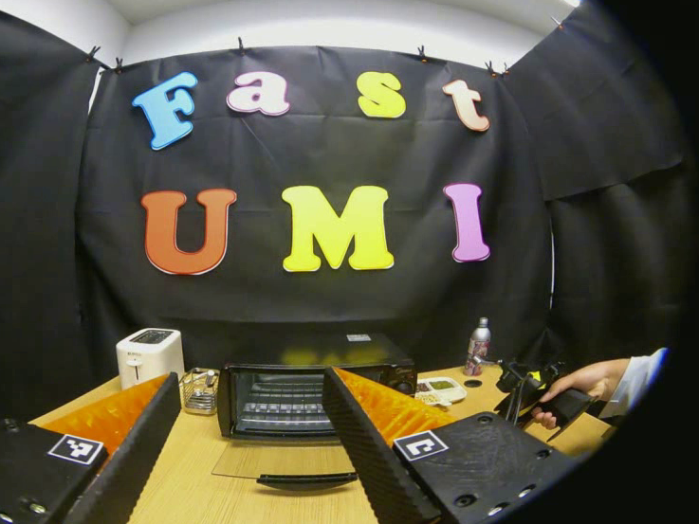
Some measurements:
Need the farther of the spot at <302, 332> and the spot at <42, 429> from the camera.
spot at <302, 332>
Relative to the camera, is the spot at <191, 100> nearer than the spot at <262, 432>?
Nope.
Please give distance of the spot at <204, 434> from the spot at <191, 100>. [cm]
112
